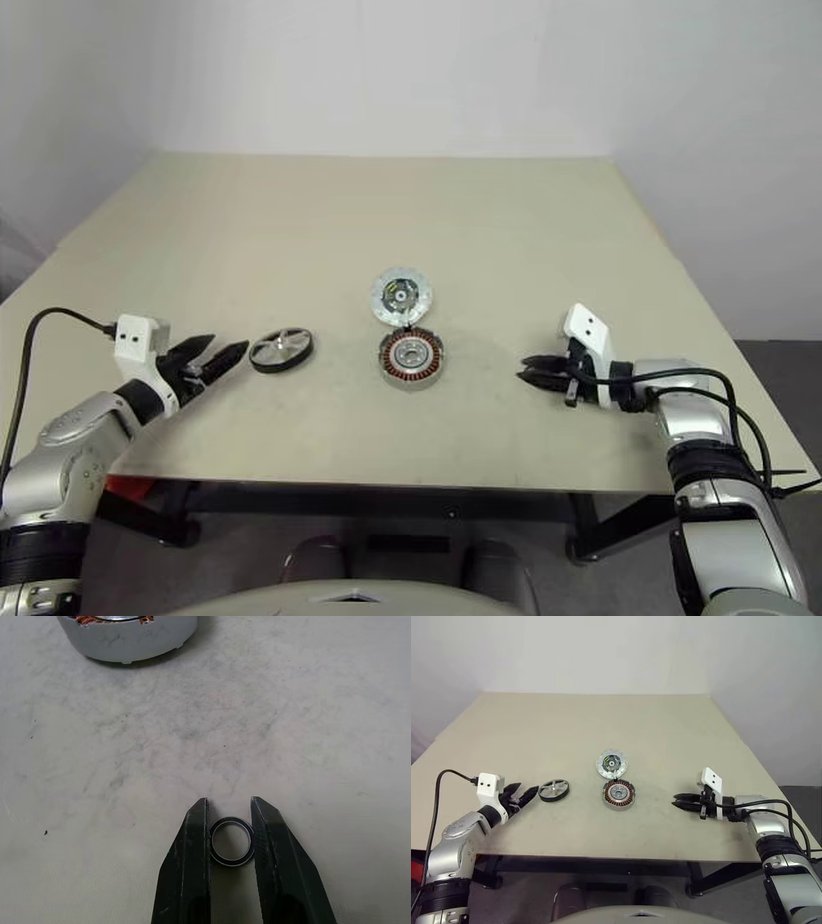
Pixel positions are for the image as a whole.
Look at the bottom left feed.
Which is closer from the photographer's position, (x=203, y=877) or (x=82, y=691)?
(x=203, y=877)

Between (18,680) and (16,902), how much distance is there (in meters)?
0.120

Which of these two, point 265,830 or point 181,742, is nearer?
point 265,830

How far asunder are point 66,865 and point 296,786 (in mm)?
96

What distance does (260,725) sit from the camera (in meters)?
0.123

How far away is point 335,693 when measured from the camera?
0.132m

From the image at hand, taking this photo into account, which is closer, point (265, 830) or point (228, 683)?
point (265, 830)

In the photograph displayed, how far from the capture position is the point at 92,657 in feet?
0.458

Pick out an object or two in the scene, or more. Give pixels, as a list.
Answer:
- small dark ring (231, 841)

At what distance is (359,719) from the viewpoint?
123 mm

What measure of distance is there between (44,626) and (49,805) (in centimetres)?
13.6

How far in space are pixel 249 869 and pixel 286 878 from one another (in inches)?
1.14

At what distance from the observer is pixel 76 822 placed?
101mm

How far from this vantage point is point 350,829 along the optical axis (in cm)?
9.6

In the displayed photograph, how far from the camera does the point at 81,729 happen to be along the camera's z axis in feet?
0.410

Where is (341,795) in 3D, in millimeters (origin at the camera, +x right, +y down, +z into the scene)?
(57, 10, 104)

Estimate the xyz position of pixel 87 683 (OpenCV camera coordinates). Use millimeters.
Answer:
(-64, -49, 141)

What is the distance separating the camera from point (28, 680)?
144mm
